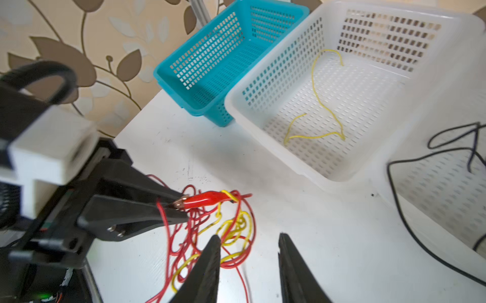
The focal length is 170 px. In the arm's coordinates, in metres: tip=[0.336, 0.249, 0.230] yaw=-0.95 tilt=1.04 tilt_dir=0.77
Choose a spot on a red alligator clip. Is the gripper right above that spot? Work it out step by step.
Red alligator clip: pixel (207, 199)
Where the gripper would land: (281, 253)
Offset right in the picture ≈ -0.050 m
Offset up in the picture ≈ 0.040 m
Picture right, in the arm's axes = (cos(yaw), sin(yaw)) = (cos(-0.95), sin(-0.95)) = (0.582, -0.813)
Picture up, in the arm's axes = (-sin(yaw), cos(yaw)) = (0.813, 0.582)
Move = offset right * picture right + offset up * picture up = -0.050 * (0.582, -0.813) + 0.040 * (0.813, 0.582) = (0.003, 0.064) m
Target = tip + move = (0.336, 0.249) + (0.003, 0.064) = (0.339, 0.313) m
Distance to move = sqrt(0.003^2 + 0.064^2) = 0.064 m
Lined up (within 0.02 m)? 0.064 >= 0.02, so no
